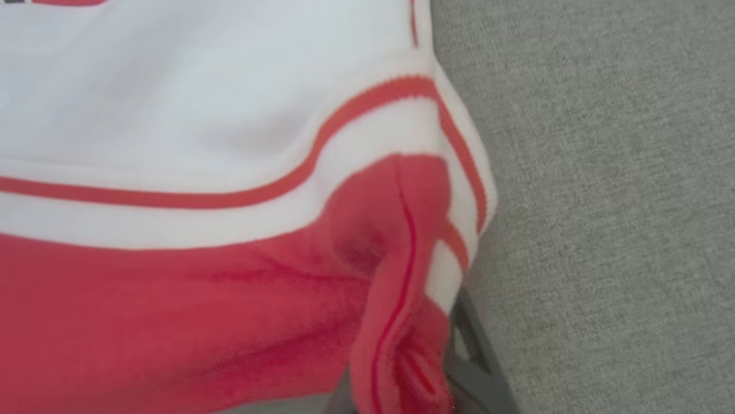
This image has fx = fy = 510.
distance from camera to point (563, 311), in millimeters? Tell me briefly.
Point (563, 311) has a depth from the camera of 119 millimeters.
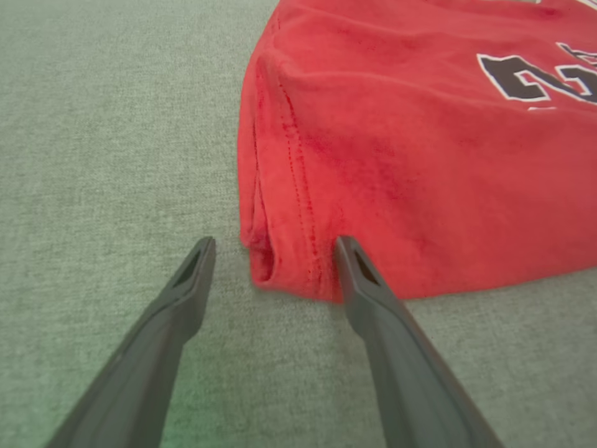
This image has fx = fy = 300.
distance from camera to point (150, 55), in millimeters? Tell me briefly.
Point (150, 55) has a depth from the camera of 165 millimeters.
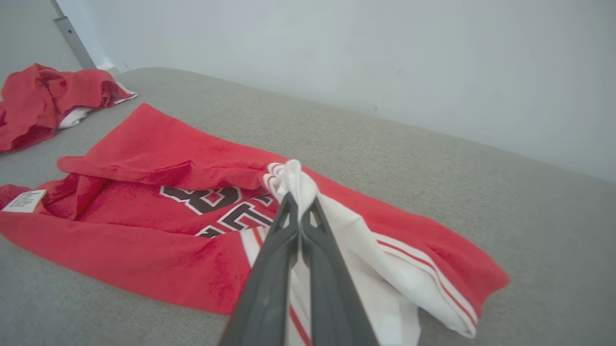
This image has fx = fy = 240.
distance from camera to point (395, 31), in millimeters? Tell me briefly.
Point (395, 31) has a depth from the camera of 430 millimeters.
